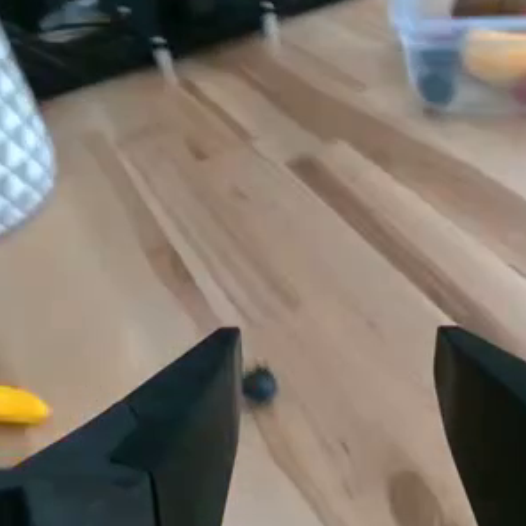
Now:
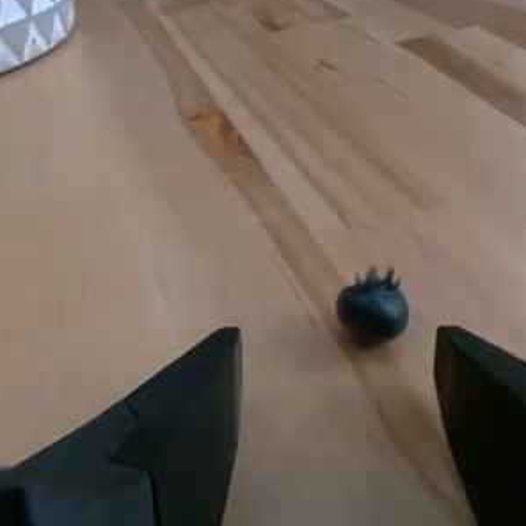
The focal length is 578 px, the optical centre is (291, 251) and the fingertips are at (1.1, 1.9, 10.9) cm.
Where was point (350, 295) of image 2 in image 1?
[246, 378]
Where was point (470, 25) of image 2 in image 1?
[338, 140]
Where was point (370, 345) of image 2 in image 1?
[258, 407]
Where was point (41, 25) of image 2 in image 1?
[36, 186]
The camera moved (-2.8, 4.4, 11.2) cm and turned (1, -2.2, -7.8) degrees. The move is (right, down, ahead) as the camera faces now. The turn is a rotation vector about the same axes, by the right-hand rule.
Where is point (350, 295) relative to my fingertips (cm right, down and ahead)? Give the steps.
In image 1: (246, 378)
Lens distortion: small
With the camera's turn undone = (246, 378) rotated by (-1, 2.2, 7.8) degrees = (251, 382)
Disparity in x = 251 - 350 = -99 px
Pixels from centre = 251 - 291 = -40 px
Depth = (focal length * move right - pixels from centre * move ahead) / disparity = (578 * (-2.8) - (-40) * 11.2) / (-99) = (-1618.4 - (-448)) / (-99) = -1170.4 / (-99) = 11.8 cm
Right of the camera = (x - centre x) * depth / focal length = (350 - 291) * 11.8 / 578 = 1.2 cm
Down from the camera = (y - centre y) * depth / focal length = (295 - 251) * 11.8 / 578 = 0.9 cm
Offset = (right, down, depth) - fingertips = (1.2, 0.9, 11.8) - (1.1, 1.9, 10.9) = (0.1, -1.0, 0.9) cm
Between the fingers? maybe
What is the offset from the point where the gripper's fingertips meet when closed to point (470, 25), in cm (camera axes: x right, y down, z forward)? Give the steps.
In image 1: (338, 140)
Lens distortion: small
With the camera's turn undone = (338, 140) rotated by (-1, 2.2, 7.8) degrees = (374, 159)
Disparity in y = 159 - 25 = 134 px
Pixels from centre = 159 - 251 = -92 px
Depth = (focal length * move down - pixels from centre * move ahead) / disparity = (578 * 4.4 - (-92) * 11.2) / 134 = (2543.2 - (-1030.4)) / 134 = 3573.6 / 134 = 26.7 cm
Right of the camera = (x - centre x) * depth / focal length = (470 - 291) * 26.7 / 578 = 8.3 cm
Down from the camera = (y - centre y) * depth / focal length = (25 - 251) * 26.7 / 578 = -10.4 cm
Offset = (right, down, depth) - fingertips = (8.3, -10.4, 26.7) - (1.1, 1.9, 10.9) = (7.2, -12.3, 15.8) cm
Between the fingers? no
